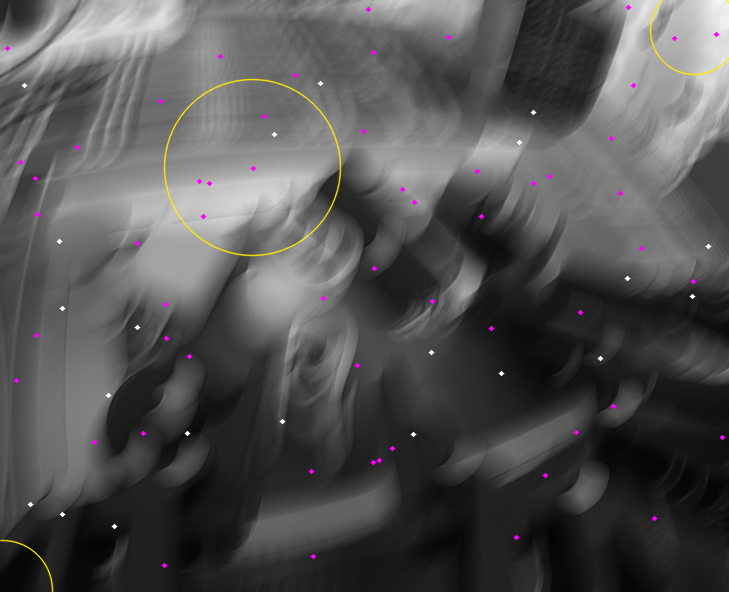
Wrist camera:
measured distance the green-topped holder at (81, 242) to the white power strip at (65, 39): 10.7 inches
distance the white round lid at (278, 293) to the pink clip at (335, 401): 1.6 inches
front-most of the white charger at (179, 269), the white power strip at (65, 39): the white charger
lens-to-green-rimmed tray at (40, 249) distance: 4.3 inches
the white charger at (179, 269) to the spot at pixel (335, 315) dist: 2.3 inches
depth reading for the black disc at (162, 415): 3.8 inches
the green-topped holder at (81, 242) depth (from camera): 4.5 inches
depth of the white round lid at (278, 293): 5.4 inches
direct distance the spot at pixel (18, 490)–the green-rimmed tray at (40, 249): 3.2 inches
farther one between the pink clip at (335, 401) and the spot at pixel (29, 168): the spot at pixel (29, 168)
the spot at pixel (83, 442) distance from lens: 4.2 inches
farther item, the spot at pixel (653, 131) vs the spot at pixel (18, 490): the spot at pixel (653, 131)
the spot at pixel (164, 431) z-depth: 3.8 inches
